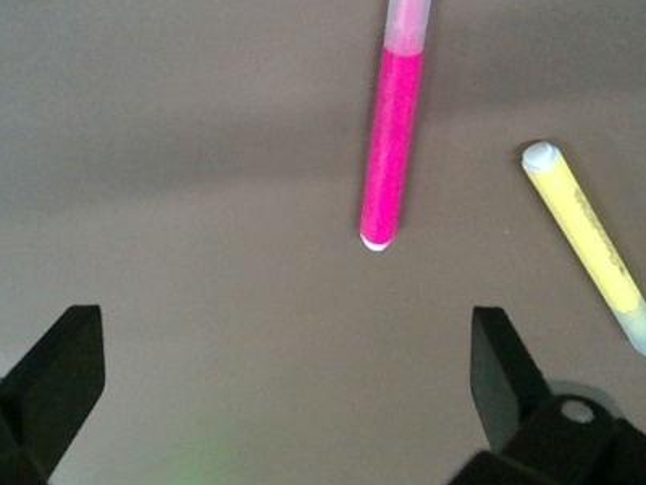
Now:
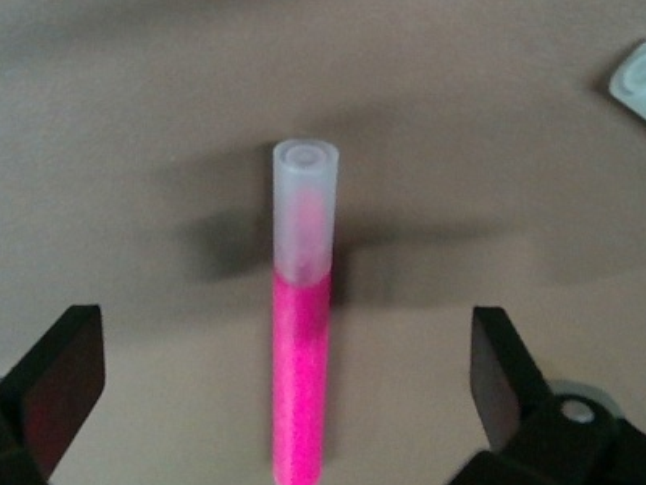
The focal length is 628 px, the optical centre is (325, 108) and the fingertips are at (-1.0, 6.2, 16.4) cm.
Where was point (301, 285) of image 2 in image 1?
[403, 54]
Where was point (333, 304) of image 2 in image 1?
[419, 82]
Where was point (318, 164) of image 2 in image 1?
out of view
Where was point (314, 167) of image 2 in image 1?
out of view
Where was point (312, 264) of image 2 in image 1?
[413, 38]
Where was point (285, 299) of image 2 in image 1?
[391, 64]
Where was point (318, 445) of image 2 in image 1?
[398, 204]
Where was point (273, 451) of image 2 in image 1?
[363, 208]
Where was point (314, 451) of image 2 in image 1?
[396, 203]
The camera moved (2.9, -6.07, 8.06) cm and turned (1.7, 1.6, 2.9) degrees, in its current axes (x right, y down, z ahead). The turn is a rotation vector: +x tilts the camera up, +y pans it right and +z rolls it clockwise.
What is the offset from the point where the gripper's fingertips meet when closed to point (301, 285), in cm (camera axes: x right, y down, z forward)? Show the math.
Match in image 1: (403, 54)
Lens distortion: small
With the camera's turn undone = (403, 54) rotated by (-1.7, -1.6, -2.9) degrees = (383, 69)
Shift in y = 69 − 285 = -216 px
Pixels from centre = 69 − 108 = -39 px
Depth = (focal length × move down − pixels from centre × move ahead) / shift = (628 × (-6.07) − (-39) × 8.06) / (-216) = (-3811.96 − (-314.34)) / (-216) = -3497.62 / (-216) = 16.2 cm
Right of the camera = (x − centre x) × depth / focal length = (301 − 325) × 16.2 / 628 = -0.6 cm
Down from the camera = (y − centre y) × depth / focal length = (285 − 108) × 16.2 / 628 = 4.6 cm
Offset = (right, down, depth) − fingertips = (-0.6, 4.6, 16.2) − (-1.0, 6.2, 16.4) = (0.4, -1.6, -0.2) cm
Between the fingers? maybe
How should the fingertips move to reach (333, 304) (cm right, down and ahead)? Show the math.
Match in image 1: (419, 82)
Lens distortion: small
With the camera's turn undone = (419, 82) rotated by (-1.7, -1.6, -2.9) degrees = (400, 96)
Shift in y = 96 − 304 = -208 px
Pixels from centre = 96 − 108 = -12 px
Depth = (focal length × move down − pixels from centre × move ahead) / shift = (628 × (-6.07) − (-12) × 8.06) / (-208) = (-3811.96 − (-96.72)) / (-208) = -3715.24 / (-208) = 17.9 cm
Right of the camera = (x − centre x) × depth / focal length = (333 − 325) × 17.9 / 628 = 0.2 cm
Down from the camera = (y − centre y) × depth / focal length = (304 − 108) × 17.9 / 628 = 5.6 cm
Offset = (right, down, depth) − fingertips = (0.2, 5.6, 17.9) − (-1.0, 6.2, 16.4) = (1.2, -0.6, 1.5) cm
Between the fingers? maybe
